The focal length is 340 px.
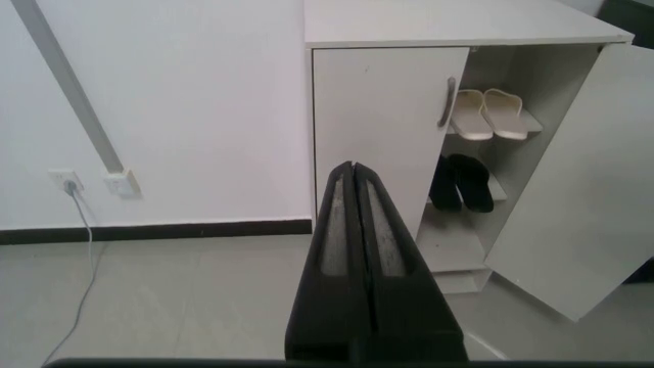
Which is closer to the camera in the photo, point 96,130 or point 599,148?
point 599,148

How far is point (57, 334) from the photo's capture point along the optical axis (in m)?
0.956

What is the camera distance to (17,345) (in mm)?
939

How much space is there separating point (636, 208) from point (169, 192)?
115.3 centimetres

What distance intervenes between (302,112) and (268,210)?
394 mm

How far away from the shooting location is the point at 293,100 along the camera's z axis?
2.825 feet

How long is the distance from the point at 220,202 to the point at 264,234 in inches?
7.71

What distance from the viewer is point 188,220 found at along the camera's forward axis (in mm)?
1134

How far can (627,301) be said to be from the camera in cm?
104.1

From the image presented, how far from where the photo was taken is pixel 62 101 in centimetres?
83.2

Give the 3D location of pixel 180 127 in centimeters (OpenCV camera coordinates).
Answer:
(-38.8, -16.8, 89.5)

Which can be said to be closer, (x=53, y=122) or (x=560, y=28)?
(x=560, y=28)

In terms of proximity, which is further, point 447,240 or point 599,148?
point 447,240

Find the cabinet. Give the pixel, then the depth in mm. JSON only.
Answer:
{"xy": [387, 112], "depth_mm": 577}

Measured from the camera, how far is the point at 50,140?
2.974 ft

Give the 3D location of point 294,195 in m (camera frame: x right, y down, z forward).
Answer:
(-0.100, 0.018, 1.090)

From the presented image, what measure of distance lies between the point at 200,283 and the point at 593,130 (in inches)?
42.41

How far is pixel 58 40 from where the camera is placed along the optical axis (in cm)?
74.1
